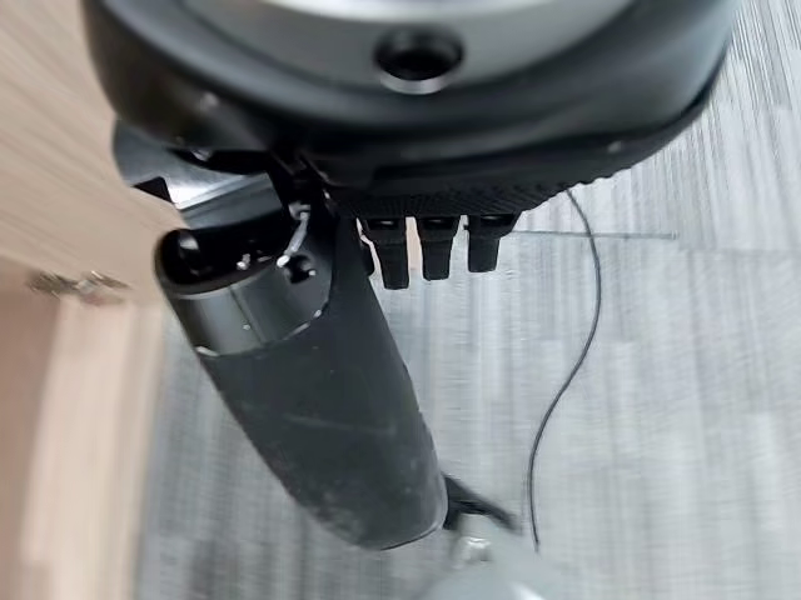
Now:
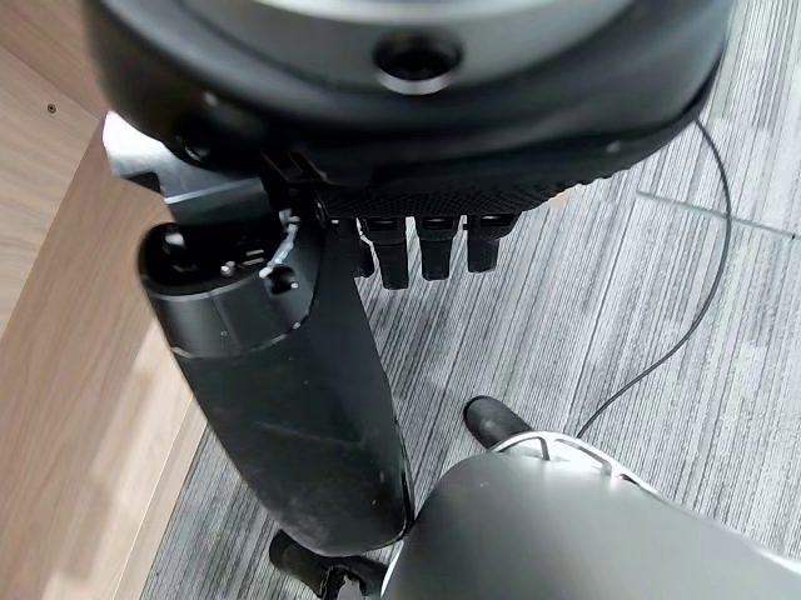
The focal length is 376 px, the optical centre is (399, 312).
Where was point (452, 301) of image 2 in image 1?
hidden
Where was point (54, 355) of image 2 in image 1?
out of view
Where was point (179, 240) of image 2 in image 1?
on the gripper
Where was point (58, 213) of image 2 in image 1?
out of view
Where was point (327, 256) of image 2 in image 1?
on the gripper
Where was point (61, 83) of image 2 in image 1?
out of view
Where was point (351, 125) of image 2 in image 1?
on the gripper
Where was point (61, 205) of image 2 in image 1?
out of view
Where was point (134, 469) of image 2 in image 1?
out of view
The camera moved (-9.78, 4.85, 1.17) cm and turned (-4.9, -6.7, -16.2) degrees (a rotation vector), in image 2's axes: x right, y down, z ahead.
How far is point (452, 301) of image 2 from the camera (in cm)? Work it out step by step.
Match in image 1: hidden, so can't triangulate
Estimated depth ~ 49.7 cm
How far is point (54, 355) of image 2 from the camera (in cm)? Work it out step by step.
Match in image 1: out of view, so can't triangulate
Estimated depth ~ 38.8 cm
